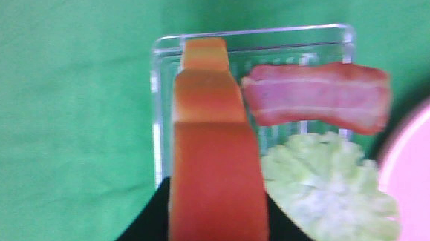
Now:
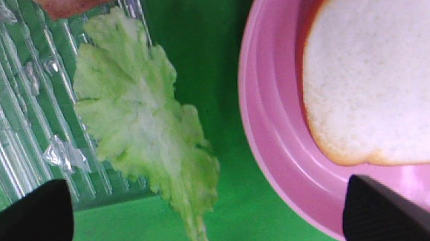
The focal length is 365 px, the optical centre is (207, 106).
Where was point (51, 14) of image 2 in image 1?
[259, 122]
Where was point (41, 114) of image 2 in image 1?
hidden
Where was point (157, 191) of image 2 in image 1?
out of view
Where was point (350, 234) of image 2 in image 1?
on the gripper
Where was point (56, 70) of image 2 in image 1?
hidden
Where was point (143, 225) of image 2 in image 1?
out of view
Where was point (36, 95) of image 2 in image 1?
hidden
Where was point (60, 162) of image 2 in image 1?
hidden
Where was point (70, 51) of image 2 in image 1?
[259, 145]
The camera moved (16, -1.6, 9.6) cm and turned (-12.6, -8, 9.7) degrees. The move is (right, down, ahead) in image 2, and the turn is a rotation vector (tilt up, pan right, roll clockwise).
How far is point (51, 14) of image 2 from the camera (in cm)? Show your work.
In image 1: (259, 122)
Lens distortion: small
Without the rotation = (259, 122) rotated by (12.6, 8, -9.7) degrees = (309, 27)
Shift in x = 309 − 51 = 258 px
Pixels from centre = 309 − 207 = 102 px
Depth = (focal length × move right − pixels from centre × move ahead) ÷ shift = (365 × 16 − 102 × 9.6) ÷ 258 = (5840 − 979.2) ÷ 258 = 4860.8 ÷ 258 = 18.8 cm
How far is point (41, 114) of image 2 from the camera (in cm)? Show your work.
In image 1: hidden, so can't triangulate
Depth ≈ 21.3 cm
